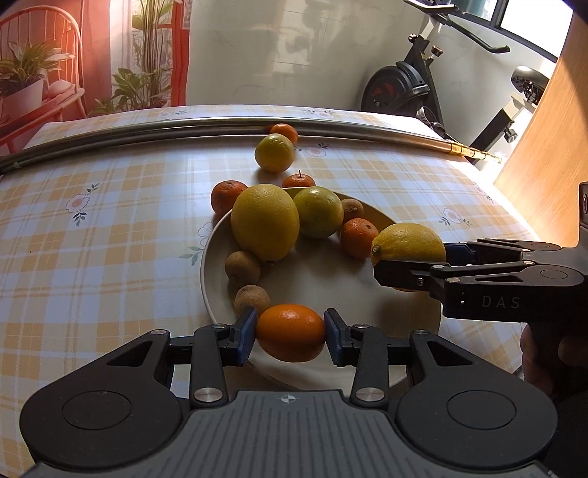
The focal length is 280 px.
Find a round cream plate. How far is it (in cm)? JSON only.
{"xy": [217, 254], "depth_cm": 20.5}
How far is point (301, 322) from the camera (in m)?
0.128
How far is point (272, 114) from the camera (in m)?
0.444
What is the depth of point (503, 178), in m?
0.475
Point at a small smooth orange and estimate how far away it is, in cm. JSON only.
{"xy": [289, 331], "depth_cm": 12.6}
